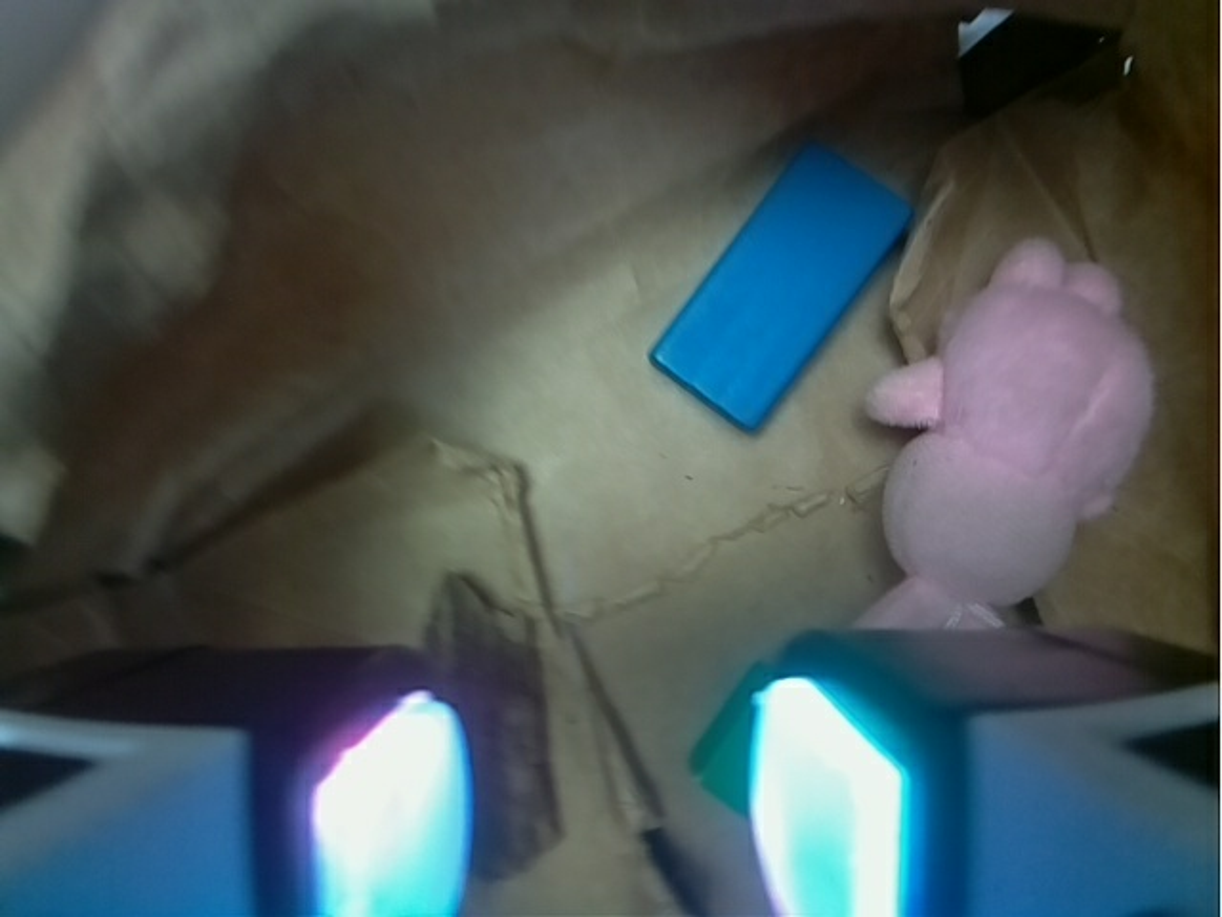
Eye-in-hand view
How much is the width of the smooth blue block?
Close to 1.1 in.
Give me a length estimate for the smooth blue block.
About 2.4 in.
Estimate the camera's range to the smooth blue block.
Maybe 5.3 in.
